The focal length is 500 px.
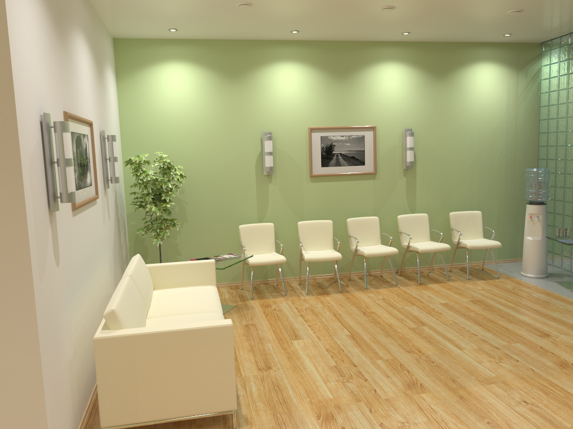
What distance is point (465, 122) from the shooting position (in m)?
7.39

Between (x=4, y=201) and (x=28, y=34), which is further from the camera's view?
(x=28, y=34)

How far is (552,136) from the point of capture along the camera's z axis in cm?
737

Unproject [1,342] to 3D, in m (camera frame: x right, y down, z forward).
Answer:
(-1.48, 0.66, 2.58)

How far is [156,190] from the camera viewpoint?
20.0 feet

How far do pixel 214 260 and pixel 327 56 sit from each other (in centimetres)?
340

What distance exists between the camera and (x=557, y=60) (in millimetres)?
7164

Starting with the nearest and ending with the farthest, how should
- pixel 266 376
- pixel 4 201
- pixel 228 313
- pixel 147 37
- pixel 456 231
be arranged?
pixel 4 201 → pixel 266 376 → pixel 228 313 → pixel 147 37 → pixel 456 231

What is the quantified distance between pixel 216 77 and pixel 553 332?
4.95 metres

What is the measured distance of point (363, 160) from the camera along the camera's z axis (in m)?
7.14

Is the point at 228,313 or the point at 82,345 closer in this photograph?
the point at 82,345

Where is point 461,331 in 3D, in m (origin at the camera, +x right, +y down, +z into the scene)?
(1.76, 1.18, 4.97)

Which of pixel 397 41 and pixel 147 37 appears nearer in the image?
pixel 147 37

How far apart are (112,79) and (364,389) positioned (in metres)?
4.60

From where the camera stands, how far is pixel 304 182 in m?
7.01

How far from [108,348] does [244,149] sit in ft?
13.4

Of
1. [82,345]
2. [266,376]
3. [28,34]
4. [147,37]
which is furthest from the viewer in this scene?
[147,37]

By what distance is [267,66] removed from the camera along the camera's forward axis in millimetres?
6719

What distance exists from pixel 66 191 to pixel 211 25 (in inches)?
142

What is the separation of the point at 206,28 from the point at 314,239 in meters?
3.05

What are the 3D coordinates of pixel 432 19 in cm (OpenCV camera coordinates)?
(173, -232, 588)

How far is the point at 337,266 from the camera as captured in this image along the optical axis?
286 inches

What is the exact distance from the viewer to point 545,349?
447 cm
